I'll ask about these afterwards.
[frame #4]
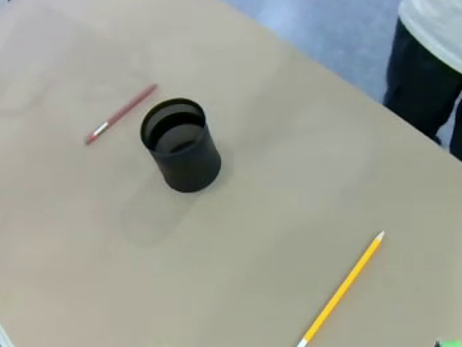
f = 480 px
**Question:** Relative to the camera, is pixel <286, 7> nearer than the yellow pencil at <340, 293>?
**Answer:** Nope

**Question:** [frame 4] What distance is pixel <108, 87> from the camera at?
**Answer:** Looks like 76.0 centimeters.

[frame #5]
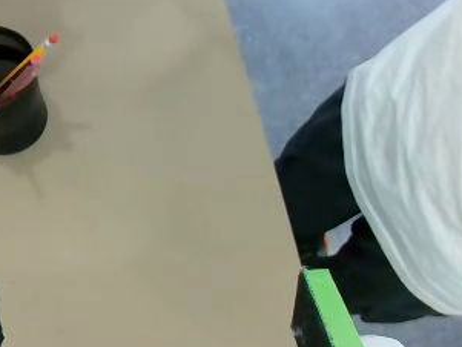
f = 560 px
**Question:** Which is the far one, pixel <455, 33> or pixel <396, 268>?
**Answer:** Pixel <396, 268> is the farther one.

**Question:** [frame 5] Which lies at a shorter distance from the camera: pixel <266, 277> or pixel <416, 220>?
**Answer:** The nearer one is pixel <266, 277>.

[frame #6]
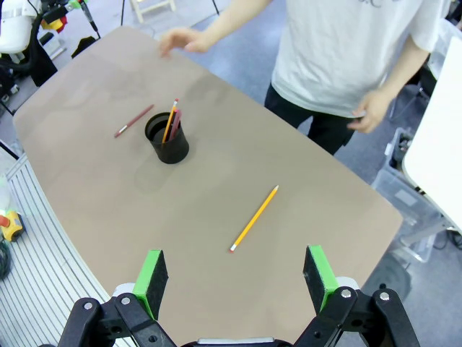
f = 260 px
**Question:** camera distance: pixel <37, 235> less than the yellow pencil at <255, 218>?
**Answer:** Nope

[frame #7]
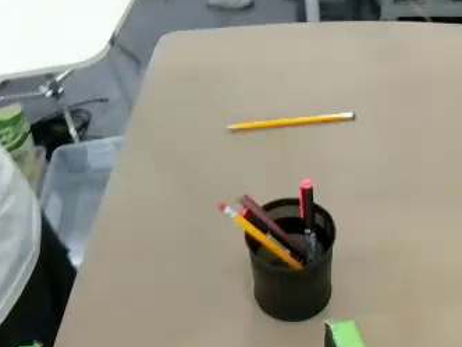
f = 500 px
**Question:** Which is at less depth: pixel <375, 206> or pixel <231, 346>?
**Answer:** pixel <231, 346>

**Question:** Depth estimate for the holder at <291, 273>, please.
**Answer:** 43.9 centimeters from the camera.

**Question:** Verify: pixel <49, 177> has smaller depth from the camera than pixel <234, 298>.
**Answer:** Nope

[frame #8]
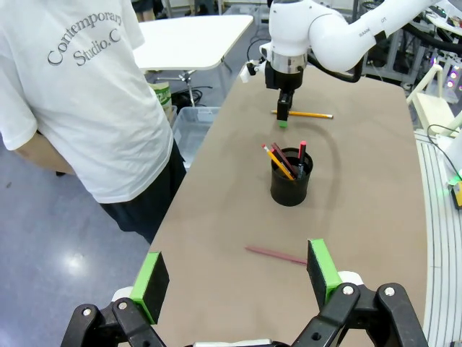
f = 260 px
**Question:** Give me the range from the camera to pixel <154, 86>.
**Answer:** Close to 171.0 centimeters.

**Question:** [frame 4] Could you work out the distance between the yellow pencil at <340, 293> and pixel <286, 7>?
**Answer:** They're about 183.3 centimeters apart.

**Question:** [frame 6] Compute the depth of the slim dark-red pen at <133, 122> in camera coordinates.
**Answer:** About 68.1 centimeters from the camera.

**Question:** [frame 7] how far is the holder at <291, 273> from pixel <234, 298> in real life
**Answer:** Roughly 11.1 centimeters in a straight line.

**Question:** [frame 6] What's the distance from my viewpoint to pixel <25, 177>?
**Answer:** Roughly 78.4 centimeters from the viewpoint.

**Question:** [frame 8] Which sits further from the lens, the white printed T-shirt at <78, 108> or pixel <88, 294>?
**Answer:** Probably pixel <88, 294>.

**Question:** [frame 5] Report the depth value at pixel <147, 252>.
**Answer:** Its depth is about 49.6 centimeters.

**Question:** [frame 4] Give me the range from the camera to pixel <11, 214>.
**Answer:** 67.6 centimeters.

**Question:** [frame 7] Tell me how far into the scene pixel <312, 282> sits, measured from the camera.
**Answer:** Somewhere near 45.9 centimeters.

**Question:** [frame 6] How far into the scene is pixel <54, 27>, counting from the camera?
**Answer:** Close to 129.8 centimeters.

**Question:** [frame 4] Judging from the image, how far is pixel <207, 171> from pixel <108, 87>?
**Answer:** Around 26.2 centimeters, point to point.

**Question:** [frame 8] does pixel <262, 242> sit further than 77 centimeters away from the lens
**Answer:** Nope

